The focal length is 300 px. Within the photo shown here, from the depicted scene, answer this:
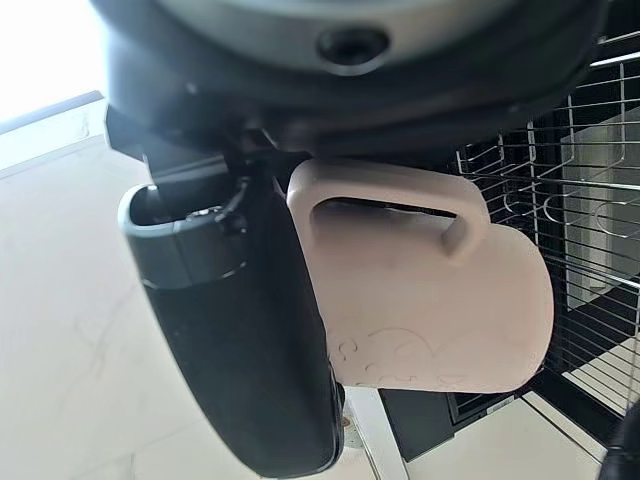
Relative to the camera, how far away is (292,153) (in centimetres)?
6.6

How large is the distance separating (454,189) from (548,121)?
415mm

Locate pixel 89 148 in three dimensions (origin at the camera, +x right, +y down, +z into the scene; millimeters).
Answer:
(-536, -234, 688)

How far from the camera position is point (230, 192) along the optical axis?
53mm

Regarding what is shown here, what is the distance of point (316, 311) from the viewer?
71mm

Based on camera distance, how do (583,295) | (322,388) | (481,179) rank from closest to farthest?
(322,388) < (481,179) < (583,295)

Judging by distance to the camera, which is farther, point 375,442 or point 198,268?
point 375,442

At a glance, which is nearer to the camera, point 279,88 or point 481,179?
point 279,88

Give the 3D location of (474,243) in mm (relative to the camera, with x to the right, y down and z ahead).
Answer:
(46, -2, 90)

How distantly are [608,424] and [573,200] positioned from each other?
0.308 metres

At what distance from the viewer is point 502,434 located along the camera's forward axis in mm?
557

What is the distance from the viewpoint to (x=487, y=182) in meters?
0.386

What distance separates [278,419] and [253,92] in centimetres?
6.2

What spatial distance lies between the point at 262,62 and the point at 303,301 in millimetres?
43

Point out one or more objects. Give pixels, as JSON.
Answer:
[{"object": "mug", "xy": [429, 290]}]

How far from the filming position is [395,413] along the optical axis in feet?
1.526

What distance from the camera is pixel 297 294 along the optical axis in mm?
62

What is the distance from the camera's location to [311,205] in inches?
3.14
